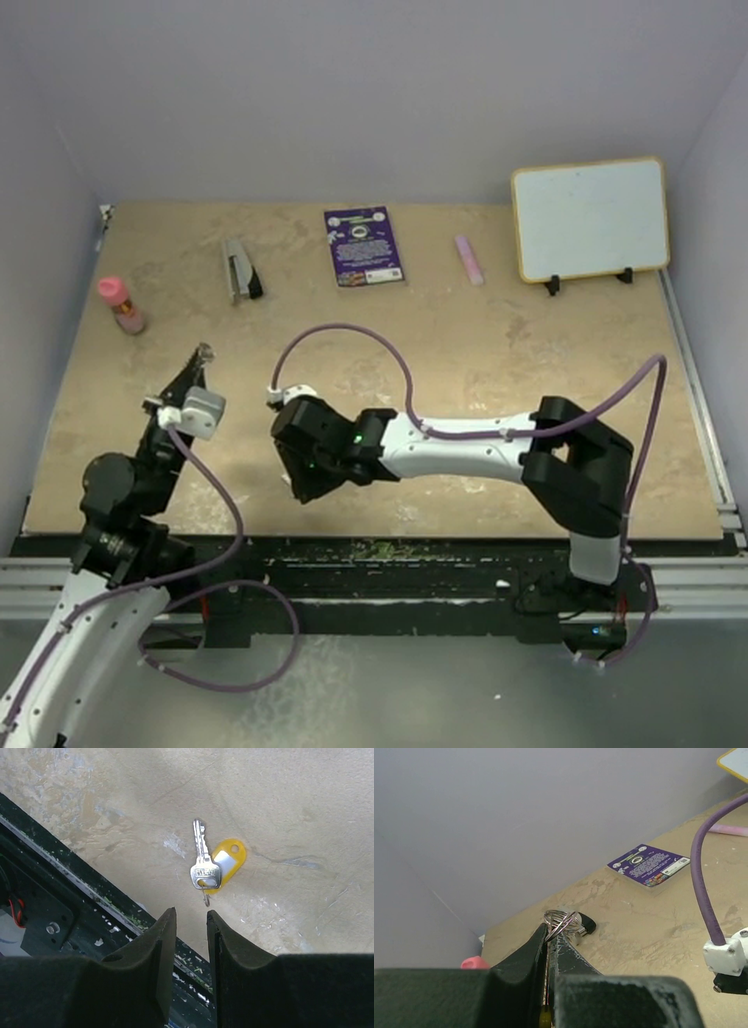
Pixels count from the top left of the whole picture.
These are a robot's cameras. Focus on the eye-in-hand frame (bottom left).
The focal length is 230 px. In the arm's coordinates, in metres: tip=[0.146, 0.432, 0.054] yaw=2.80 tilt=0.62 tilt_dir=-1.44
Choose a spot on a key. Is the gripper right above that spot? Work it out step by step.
Key: at (202, 867)
Where the gripper would land: (206, 893)
Offset right in the picture ≈ -0.001 m
Offset up in the picture ≈ 0.022 m
Picture right, in the arm's axes = (cos(yaw), sin(yaw)) = (cos(2.80), sin(2.80)) = (-0.942, 0.335)
Picture up, in the arm's axes = (-sin(yaw), cos(yaw)) = (-0.335, -0.942)
Move = offset right * picture right + offset up * picture up = -0.001 * (-0.942, 0.335) + 0.022 * (-0.335, -0.942) = (-0.006, -0.021) m
Target = tip + move = (0.146, 0.432) + (-0.006, -0.021) = (0.140, 0.411) m
Length of the move = sqrt((-0.006)^2 + (-0.021)^2) = 0.022 m
Lined up (within 0.02 m)? 0.022 >= 0.02, so no
